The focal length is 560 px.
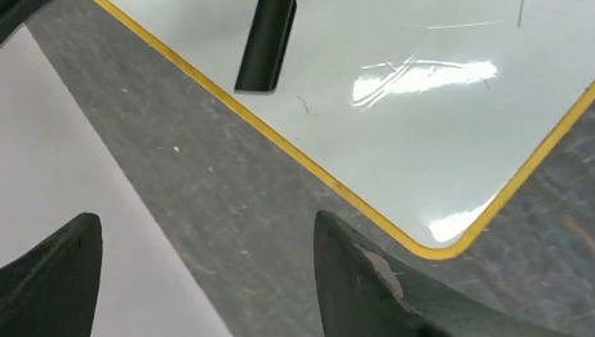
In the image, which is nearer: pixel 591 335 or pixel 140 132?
pixel 591 335

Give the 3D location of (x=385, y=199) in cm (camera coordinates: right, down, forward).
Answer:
(4.6, 1.7, 31.5)

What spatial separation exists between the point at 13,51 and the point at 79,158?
0.587 ft

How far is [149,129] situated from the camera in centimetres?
69.2

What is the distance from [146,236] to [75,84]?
0.820ft

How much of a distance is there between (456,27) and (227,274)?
542 mm

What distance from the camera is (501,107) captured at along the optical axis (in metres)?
0.31

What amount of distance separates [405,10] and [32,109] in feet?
1.99

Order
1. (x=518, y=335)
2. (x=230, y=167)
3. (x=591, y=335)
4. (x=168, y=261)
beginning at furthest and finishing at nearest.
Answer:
(x=168, y=261), (x=230, y=167), (x=591, y=335), (x=518, y=335)

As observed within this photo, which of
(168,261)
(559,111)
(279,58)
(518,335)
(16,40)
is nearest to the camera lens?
(518,335)

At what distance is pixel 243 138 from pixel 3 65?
0.39m

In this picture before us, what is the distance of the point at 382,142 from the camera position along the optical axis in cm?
31.5

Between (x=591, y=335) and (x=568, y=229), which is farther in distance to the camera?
(x=591, y=335)

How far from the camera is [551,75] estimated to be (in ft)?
1.01

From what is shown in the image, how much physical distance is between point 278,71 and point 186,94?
45.5 centimetres

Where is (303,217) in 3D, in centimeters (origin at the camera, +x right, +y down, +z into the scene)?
(0.4, 5.3, 61.4)

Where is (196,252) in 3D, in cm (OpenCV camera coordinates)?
(-14.5, 11.9, 78.7)

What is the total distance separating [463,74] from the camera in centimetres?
31.1

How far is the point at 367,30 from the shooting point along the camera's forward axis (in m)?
0.32

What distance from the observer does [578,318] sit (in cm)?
49.4

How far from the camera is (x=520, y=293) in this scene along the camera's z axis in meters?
0.51

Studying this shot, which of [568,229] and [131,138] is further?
[131,138]

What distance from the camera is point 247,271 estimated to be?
29.10 inches
